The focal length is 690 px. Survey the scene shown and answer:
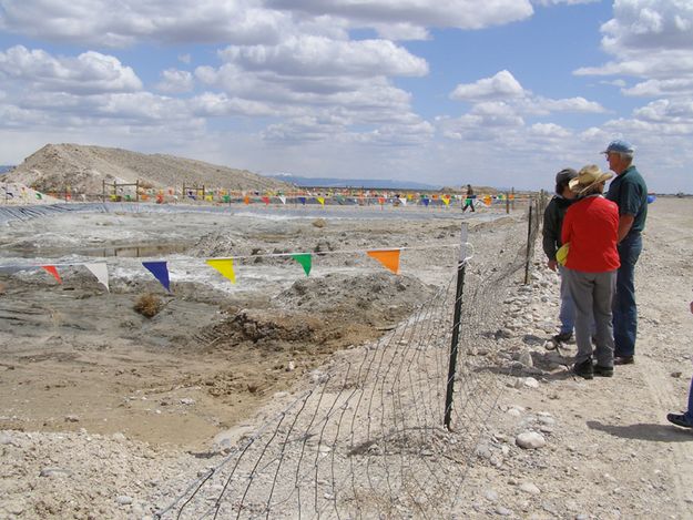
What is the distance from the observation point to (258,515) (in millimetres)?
4391

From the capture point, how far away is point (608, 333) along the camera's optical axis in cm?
675

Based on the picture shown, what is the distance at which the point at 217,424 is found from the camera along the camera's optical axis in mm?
7402

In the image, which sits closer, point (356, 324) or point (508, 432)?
point (508, 432)

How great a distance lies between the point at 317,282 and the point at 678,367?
7.74m

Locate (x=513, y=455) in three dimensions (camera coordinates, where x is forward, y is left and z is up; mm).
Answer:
(5121, -1241, -1446)

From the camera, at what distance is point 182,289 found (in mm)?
15453

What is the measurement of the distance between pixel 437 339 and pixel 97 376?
4.71 meters

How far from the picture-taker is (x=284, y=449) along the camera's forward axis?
5453 millimetres

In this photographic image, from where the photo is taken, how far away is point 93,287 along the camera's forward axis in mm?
15844

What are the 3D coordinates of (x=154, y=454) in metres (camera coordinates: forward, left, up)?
(6.02, 1.67, -1.69)

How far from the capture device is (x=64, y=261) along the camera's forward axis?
2061 cm

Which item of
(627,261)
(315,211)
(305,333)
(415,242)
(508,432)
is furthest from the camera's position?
(315,211)

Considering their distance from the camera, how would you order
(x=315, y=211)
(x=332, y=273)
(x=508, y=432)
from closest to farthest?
1. (x=508, y=432)
2. (x=332, y=273)
3. (x=315, y=211)

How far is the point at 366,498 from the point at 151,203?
4752 cm

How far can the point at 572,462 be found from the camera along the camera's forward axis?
500 cm

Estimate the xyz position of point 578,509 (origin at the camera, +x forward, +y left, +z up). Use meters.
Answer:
(4.36, -1.46, -1.58)

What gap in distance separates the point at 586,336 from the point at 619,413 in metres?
0.96

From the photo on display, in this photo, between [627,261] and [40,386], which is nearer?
[627,261]

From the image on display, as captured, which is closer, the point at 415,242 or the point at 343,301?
the point at 343,301

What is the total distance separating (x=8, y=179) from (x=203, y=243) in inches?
2065

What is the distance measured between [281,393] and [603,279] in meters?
3.81

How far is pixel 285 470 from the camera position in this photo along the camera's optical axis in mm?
5043
